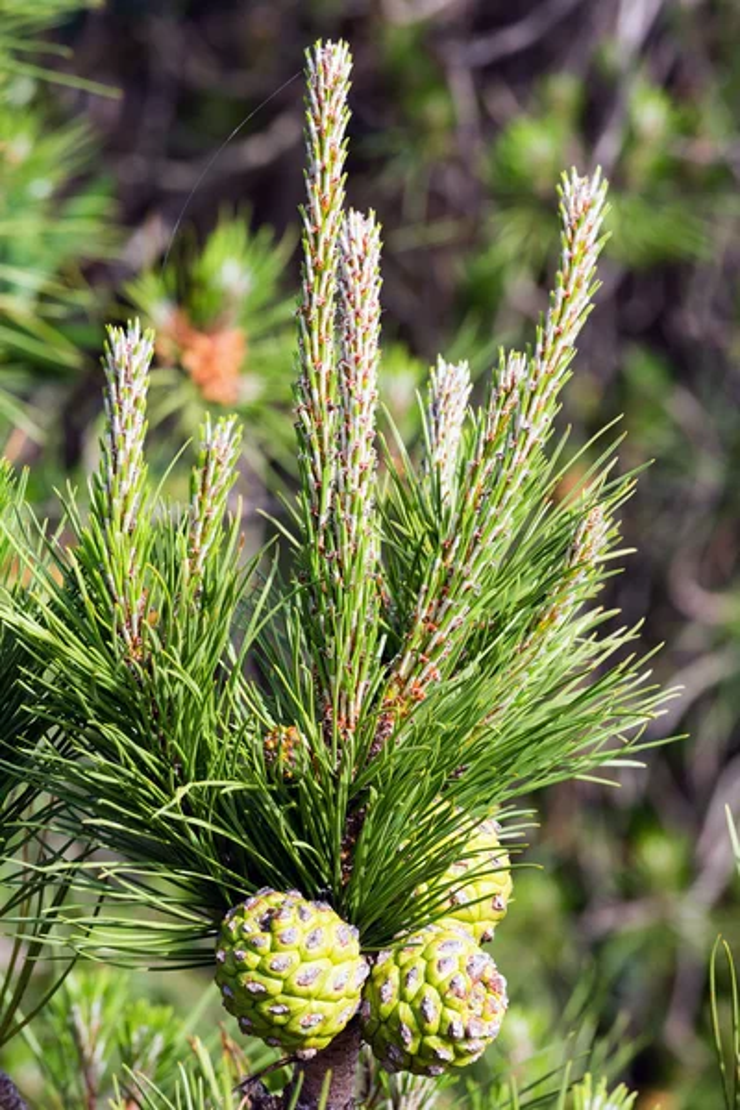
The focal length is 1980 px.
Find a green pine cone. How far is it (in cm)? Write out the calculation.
Location: (289, 970)
Edges: (252, 898), (326, 1044)
Apparent size = sqrt((326 - 252)^2 + (1044 - 898)^2) = 164 px
Actual size: about 6.2 cm
Distance from the camera = focal length * actual size / apparent size = 1980 * 6.2 / 164 = 74.9 cm
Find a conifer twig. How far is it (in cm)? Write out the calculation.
Location: (504, 456)
Edges: (407, 711), (604, 185)
Apparent size = sqrt((604 - 407)^2 + (711 - 185)^2) = 562 px
Actual size: about 21.8 cm
Distance from the camera = focal length * actual size / apparent size = 1980 * 21.8 / 562 = 76.8 cm
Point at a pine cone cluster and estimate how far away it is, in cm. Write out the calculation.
Location: (387, 990)
Edges: (221, 986), (491, 961)
Apparent size = sqrt((491 - 221)^2 + (986 - 961)^2) = 271 px
Actual size: about 10.4 cm
Distance from the camera = focal length * actual size / apparent size = 1980 * 10.4 / 271 = 76.0 cm
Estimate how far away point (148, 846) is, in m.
0.815
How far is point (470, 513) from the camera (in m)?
0.775
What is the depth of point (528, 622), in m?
0.800
